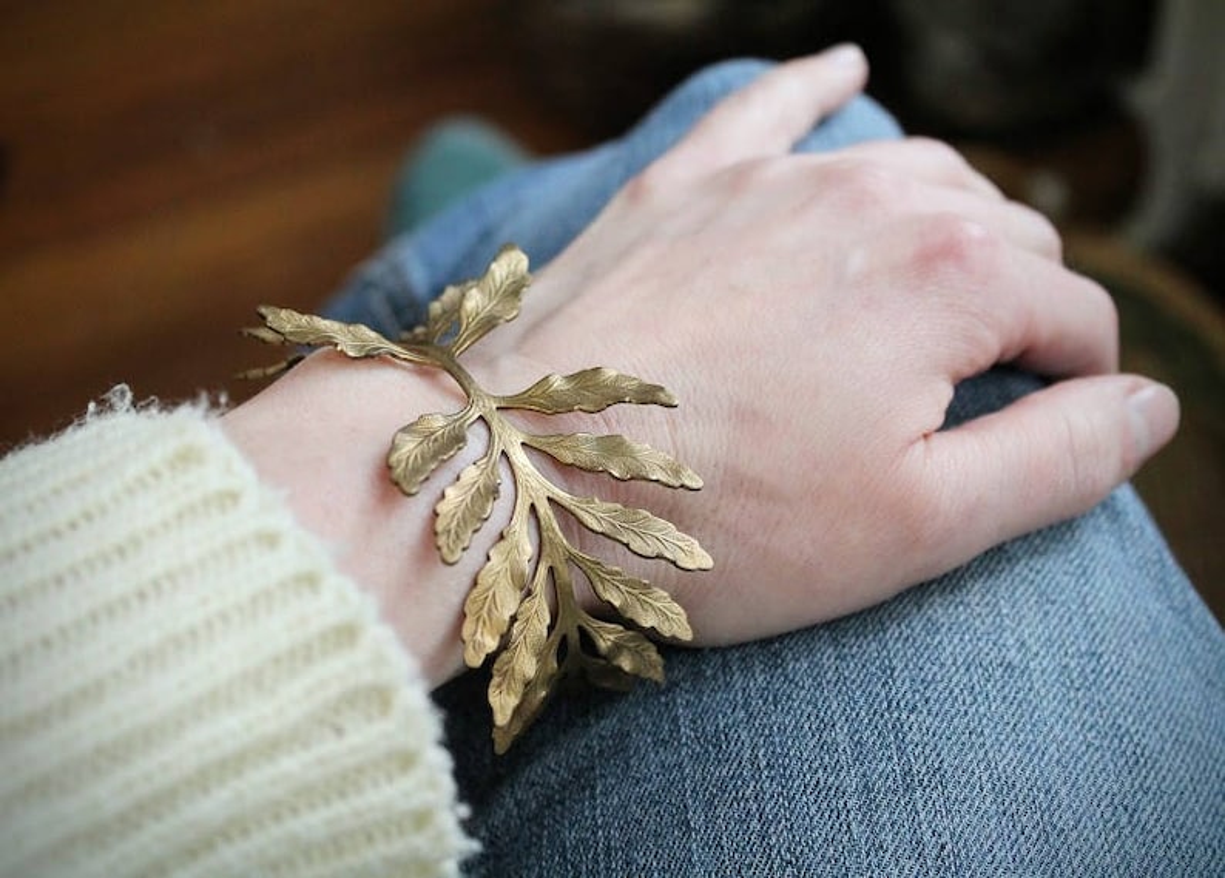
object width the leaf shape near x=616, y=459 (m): 0.007
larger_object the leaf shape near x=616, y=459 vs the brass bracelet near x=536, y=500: brass bracelet
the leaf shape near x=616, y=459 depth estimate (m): 0.290
